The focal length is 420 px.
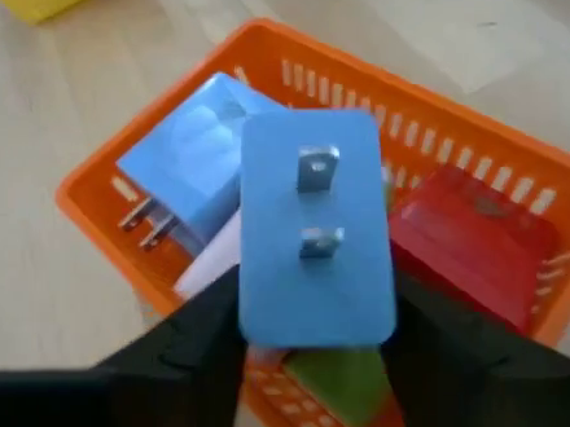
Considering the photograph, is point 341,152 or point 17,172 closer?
point 341,152

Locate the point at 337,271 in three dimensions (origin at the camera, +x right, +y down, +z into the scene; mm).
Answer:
(10, 11, 77)

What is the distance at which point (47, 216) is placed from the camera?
0.717ft

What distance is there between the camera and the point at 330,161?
7.4 centimetres

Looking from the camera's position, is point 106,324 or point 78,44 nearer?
point 106,324

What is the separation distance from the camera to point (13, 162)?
0.795 feet

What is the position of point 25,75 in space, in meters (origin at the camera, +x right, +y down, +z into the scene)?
(-0.178, -0.095, 0.281)

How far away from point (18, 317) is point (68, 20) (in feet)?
0.739

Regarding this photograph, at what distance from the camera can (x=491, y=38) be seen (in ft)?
0.739

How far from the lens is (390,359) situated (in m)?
0.092

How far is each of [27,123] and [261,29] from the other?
17.3cm

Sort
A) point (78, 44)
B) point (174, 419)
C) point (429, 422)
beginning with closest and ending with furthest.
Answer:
1. point (174, 419)
2. point (429, 422)
3. point (78, 44)

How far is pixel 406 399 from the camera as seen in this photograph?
0.279 ft

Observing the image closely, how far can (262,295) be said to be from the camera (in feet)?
0.250

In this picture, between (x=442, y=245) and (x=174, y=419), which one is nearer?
(x=174, y=419)

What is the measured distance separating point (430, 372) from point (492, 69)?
0.192 metres

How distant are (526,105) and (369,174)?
6.32 inches

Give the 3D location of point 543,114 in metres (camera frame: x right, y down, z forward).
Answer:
(0.121, -0.046, 0.197)

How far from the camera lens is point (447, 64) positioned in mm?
222

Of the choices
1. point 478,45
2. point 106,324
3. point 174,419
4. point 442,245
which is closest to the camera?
point 174,419

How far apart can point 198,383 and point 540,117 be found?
20.2 centimetres

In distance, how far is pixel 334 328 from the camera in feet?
0.247
